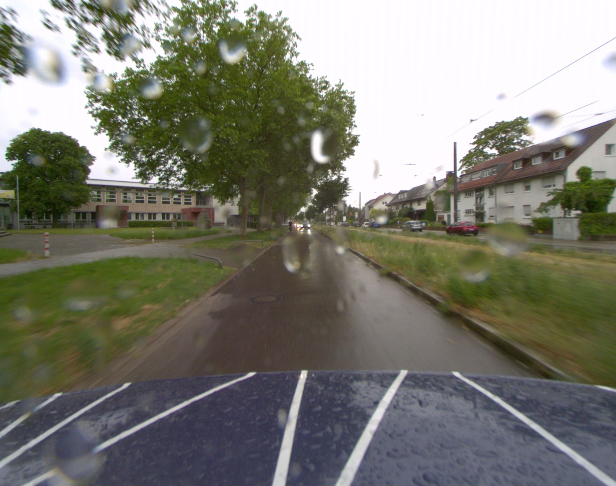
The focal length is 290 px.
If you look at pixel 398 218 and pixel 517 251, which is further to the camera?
pixel 398 218

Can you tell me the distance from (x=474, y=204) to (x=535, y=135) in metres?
33.3

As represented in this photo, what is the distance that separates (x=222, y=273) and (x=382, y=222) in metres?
67.7

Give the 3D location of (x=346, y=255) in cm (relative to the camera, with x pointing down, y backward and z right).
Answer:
(57, -1383, 178)

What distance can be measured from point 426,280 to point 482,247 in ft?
41.8

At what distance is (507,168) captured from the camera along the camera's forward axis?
37.8 m

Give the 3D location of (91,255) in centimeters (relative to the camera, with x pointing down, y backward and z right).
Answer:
(52, -1292, -951)

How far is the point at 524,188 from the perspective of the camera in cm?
3298

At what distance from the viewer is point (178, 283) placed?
733cm

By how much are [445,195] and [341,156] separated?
41.0 metres

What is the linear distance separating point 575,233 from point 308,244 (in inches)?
744

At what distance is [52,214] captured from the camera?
165 feet

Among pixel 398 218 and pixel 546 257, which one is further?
pixel 398 218

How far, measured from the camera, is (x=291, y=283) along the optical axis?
26.2 feet

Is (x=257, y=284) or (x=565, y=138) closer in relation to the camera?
(x=257, y=284)

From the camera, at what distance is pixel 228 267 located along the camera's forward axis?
1062 centimetres

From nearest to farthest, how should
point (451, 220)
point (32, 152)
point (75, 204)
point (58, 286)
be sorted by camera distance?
1. point (58, 286)
2. point (32, 152)
3. point (75, 204)
4. point (451, 220)

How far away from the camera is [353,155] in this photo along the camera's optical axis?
94.3 feet

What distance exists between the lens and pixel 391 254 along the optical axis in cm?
1088

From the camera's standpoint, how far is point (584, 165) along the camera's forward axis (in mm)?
27275

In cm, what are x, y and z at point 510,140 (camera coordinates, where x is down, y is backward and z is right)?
(-2395, -6818, 4746)

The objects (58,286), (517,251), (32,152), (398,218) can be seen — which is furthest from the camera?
(398,218)

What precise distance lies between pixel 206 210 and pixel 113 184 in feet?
67.1
